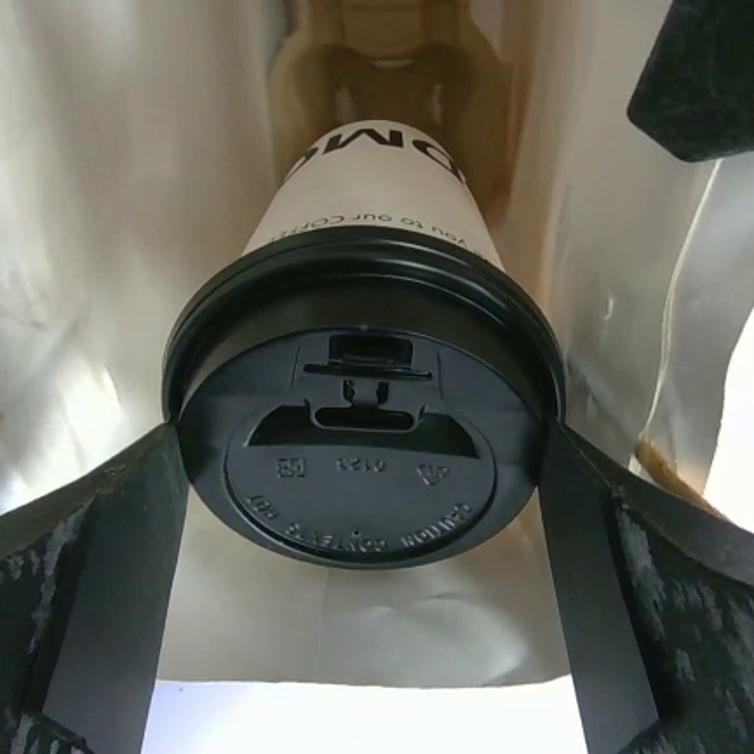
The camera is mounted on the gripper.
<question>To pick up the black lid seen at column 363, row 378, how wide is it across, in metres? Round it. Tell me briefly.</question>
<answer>That'd be about 0.08 m.</answer>
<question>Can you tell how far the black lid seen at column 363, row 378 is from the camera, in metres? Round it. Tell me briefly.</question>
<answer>I'd estimate 0.12 m.</answer>
